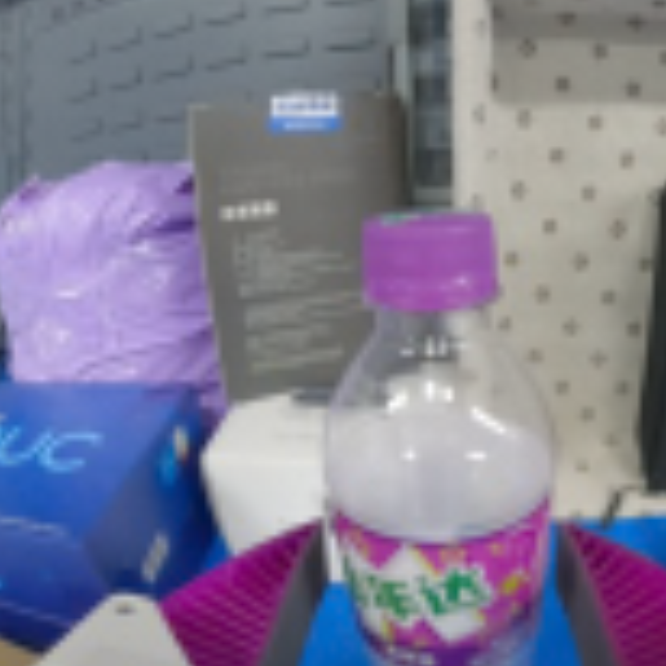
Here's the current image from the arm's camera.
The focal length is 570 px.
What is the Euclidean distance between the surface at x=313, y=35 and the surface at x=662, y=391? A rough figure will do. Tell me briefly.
approx 46 cm
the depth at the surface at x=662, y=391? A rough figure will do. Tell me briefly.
30 cm or so.
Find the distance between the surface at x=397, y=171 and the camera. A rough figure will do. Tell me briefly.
Around 35 cm.
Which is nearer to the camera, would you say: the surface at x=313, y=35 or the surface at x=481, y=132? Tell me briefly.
The surface at x=481, y=132 is the nearer one.
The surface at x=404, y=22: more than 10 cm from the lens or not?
yes
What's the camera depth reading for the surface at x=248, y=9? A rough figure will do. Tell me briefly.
Looks like 52 cm.
